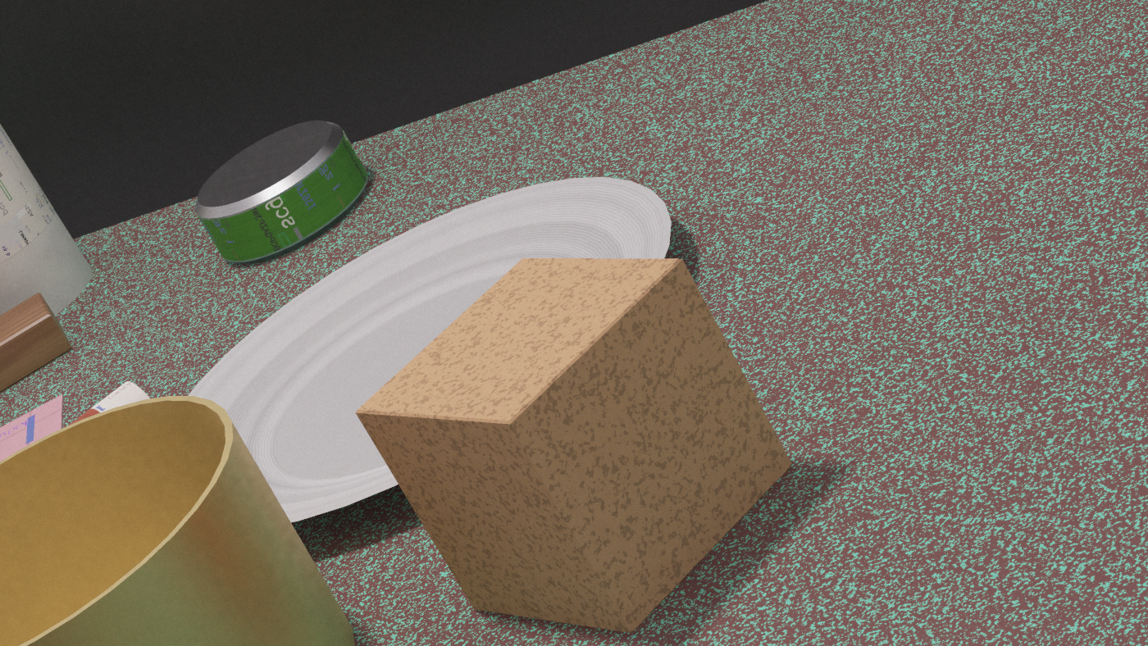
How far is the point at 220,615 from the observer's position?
1.024 metres

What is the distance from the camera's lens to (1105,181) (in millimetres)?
1129

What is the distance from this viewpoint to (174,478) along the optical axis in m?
1.143

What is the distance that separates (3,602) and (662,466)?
0.955ft

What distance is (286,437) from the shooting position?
1.280 m

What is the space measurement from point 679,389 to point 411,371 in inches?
3.81

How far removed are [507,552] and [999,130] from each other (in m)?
0.309

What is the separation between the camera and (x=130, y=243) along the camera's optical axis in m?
1.615

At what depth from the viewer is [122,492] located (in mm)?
1153

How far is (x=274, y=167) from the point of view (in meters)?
1.493

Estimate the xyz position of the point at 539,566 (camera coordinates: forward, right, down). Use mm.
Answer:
(1023, -12, 83)

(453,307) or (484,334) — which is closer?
(484,334)

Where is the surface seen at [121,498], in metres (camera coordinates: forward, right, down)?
(1.154, -0.174, 0.068)

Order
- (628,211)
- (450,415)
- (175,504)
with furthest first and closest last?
(628,211) > (175,504) > (450,415)

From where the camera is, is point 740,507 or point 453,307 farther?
point 453,307

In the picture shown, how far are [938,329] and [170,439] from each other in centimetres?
29.1

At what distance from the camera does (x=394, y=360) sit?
51.03 inches

